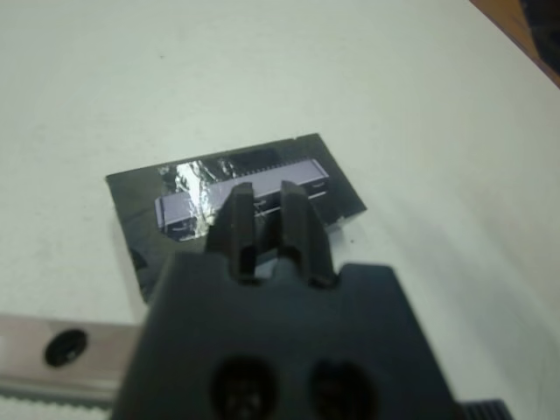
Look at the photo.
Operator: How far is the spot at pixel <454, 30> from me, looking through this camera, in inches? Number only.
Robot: 15.7
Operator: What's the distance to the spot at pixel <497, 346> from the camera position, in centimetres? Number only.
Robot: 14.6
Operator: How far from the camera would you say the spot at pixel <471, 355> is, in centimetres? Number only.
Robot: 13.8
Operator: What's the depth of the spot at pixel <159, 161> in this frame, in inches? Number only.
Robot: 5.3
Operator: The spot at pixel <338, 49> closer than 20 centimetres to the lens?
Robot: No
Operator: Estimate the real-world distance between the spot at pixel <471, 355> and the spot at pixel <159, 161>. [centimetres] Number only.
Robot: 19.8
